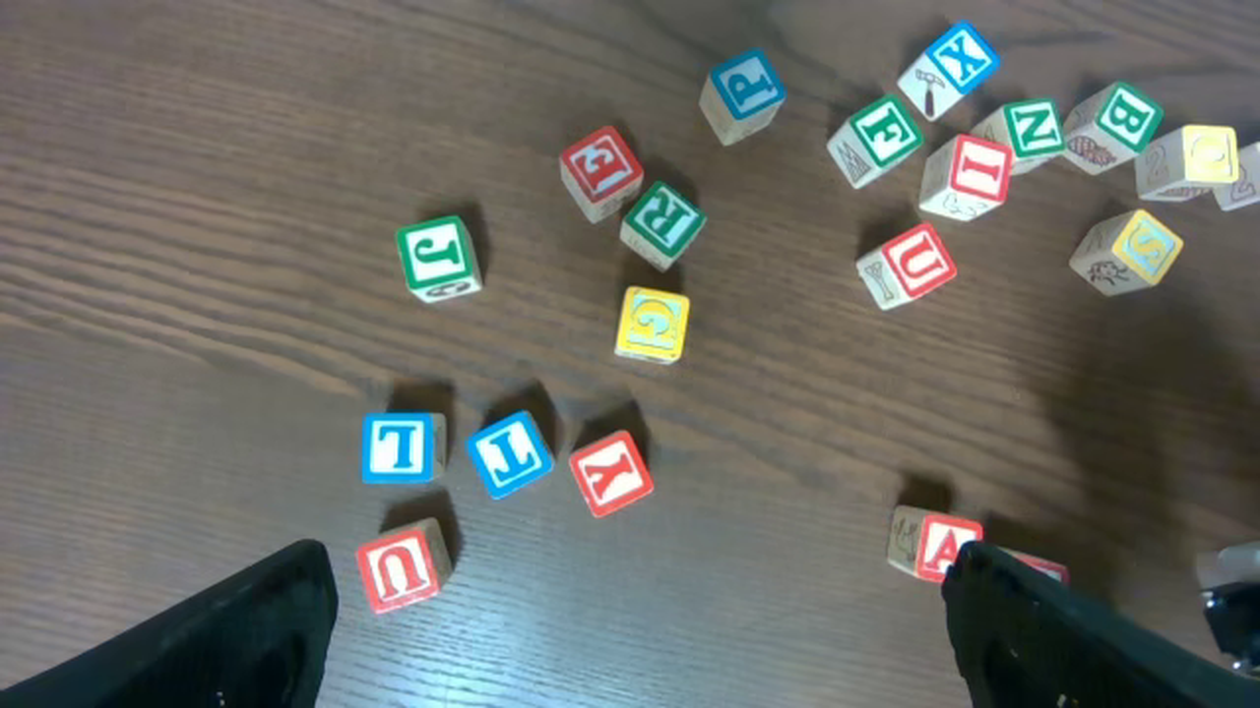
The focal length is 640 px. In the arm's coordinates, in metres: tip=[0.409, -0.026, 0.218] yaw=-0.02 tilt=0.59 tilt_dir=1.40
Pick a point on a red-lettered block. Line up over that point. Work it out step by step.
Red-lettered block: at (611, 471)
Going straight down, the gripper lands at: (588, 482)
Gap right in the image ≈ 0.011 m
Gap up in the image ≈ 0.005 m
Image right, in the arm's axes = (cos(yaw), sin(yaw)) = (cos(-0.02), sin(-0.02)) = (1.000, -0.020)
Image up, in the arm's axes = (-sin(yaw), cos(yaw)) = (0.020, 1.000)
Move = gap right × image right + gap up × image up = 0.011 × (1.000, -0.020) + 0.005 × (0.020, 1.000) = (0.011, 0.005) m
Target = tip + move = (0.409, -0.026) + (0.011, 0.005) = (0.420, -0.021) m
Length of the move = √(0.011² + 0.005²) = 0.012 m
Lined up to begin with (within 0.02 m)? 0.012 < 0.02, so yes
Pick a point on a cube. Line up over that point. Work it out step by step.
Cube: at (959, 61)
Going straight down, the gripper lands at: (588, 482)
Gap right in the image ≈ 0.183 m
Gap up in the image ≈ 0.208 m
Image right, in the arm's axes = (cos(yaw), sin(yaw)) = (cos(-0.02), sin(-0.02)) = (1.000, -0.020)
Image up, in the arm's axes = (-sin(yaw), cos(yaw)) = (0.020, 1.000)
Move = gap right × image right + gap up × image up = 0.183 × (1.000, -0.020) + 0.208 × (0.020, 1.000) = (0.187, 0.204) m
Target = tip + move = (0.409, -0.026) + (0.187, 0.204) = (0.596, 0.178) m
Length of the move = √(0.187² + 0.204²) = 0.277 m
Lined up to begin with (within 0.02 m)? 0.277 ≥ 0.02, so no
